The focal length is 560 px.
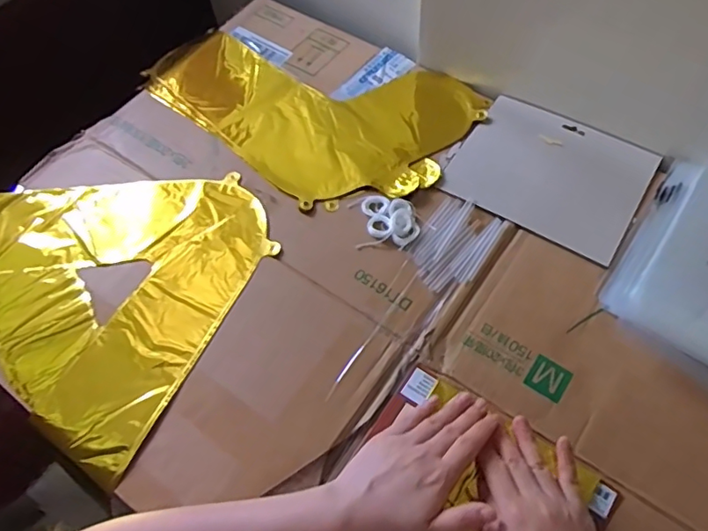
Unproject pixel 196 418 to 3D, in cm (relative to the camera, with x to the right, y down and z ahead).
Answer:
(-14.3, 13.8, 50.7)

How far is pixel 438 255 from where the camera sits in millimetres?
571

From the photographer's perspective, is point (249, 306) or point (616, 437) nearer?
point (616, 437)

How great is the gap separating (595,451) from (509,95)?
43.2 cm

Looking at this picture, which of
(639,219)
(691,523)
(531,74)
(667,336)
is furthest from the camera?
(531,74)

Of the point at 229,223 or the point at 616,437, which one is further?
the point at 229,223

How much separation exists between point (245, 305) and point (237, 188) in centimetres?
14.7

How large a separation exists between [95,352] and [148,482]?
0.450 ft

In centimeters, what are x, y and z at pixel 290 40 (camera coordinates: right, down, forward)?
(-8.5, -30.4, 75.5)

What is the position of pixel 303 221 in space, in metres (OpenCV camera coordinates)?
(-0.054, -0.048, 0.606)

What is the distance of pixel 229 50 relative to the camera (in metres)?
0.75

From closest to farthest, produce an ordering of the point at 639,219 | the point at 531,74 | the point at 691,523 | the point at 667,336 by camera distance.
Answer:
the point at 691,523 < the point at 667,336 < the point at 639,219 < the point at 531,74

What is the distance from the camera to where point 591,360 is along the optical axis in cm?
50.9

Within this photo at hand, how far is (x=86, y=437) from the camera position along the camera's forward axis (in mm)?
498

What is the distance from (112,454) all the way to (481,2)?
0.60m

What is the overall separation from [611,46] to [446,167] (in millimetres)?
227

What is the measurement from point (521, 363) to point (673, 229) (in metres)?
0.21

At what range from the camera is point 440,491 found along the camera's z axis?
1.407ft

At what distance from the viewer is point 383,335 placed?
0.53 m

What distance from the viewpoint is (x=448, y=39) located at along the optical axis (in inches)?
26.63

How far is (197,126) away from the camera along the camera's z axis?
2.242ft

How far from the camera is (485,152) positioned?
642mm

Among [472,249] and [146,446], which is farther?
[472,249]
